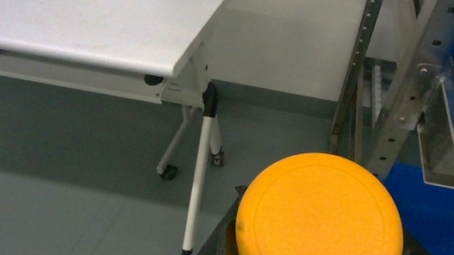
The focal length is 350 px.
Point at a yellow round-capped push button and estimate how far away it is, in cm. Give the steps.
Location: (319, 230)
Edges: (237, 239), (401, 239)
Span in the image = 401 − 237 = 164 px
Real span ≈ 3.5 cm
Depth = focal length × real span ÷ span in the image = 350 × 3.5 ÷ 164 = 7.5 cm
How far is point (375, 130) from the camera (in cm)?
65.2
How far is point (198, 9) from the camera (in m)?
0.76
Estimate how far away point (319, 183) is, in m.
0.08
